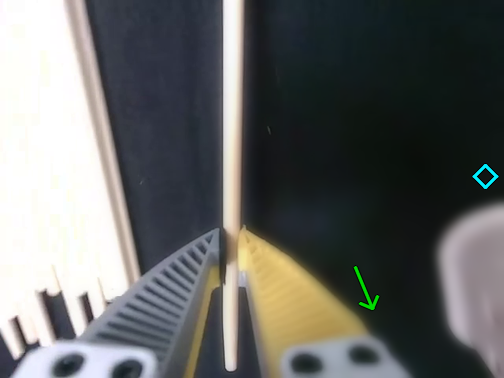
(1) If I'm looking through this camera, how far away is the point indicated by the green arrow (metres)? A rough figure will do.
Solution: 0.16 meters.
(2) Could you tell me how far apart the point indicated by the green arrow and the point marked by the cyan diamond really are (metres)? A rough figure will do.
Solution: 0.07 meters.
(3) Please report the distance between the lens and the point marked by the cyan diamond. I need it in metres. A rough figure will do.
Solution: 0.13 meters.
